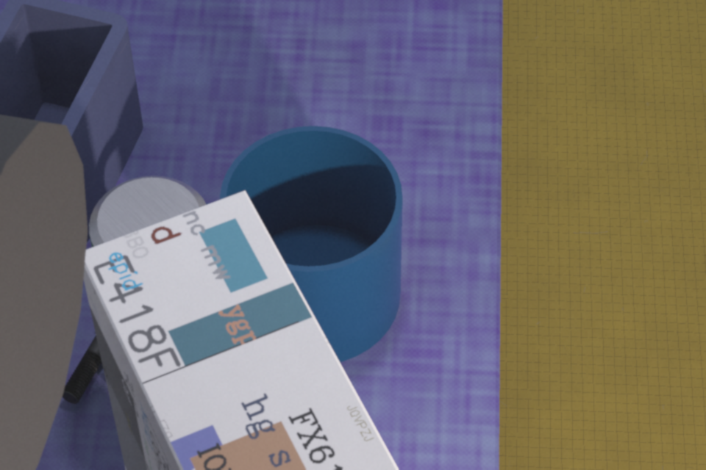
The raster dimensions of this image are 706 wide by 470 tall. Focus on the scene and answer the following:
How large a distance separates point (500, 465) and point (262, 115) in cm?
83.9

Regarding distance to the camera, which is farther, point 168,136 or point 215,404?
point 168,136

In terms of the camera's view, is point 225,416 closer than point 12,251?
No

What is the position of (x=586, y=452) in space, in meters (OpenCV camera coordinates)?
(0.224, 0.209, 1.797)

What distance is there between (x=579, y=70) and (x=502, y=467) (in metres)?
0.512

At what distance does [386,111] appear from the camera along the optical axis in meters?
1.025

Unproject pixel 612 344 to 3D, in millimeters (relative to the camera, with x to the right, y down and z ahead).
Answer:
(259, 109, 1869)

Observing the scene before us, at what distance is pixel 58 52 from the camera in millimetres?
987

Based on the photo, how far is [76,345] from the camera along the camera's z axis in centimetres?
93.7

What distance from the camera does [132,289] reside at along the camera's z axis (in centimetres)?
60.7

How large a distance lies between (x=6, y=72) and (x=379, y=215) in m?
0.207

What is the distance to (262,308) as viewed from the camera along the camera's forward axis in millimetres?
602

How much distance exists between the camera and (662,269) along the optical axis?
6.307 ft

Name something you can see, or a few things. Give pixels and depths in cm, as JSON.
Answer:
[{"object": "mug", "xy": [329, 222], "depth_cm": 97.2}]

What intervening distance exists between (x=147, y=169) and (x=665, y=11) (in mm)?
1241

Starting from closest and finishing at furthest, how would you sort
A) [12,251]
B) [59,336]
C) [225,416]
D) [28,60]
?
[12,251]
[59,336]
[225,416]
[28,60]

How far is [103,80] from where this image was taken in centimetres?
93.7

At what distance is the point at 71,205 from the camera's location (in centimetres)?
47.7
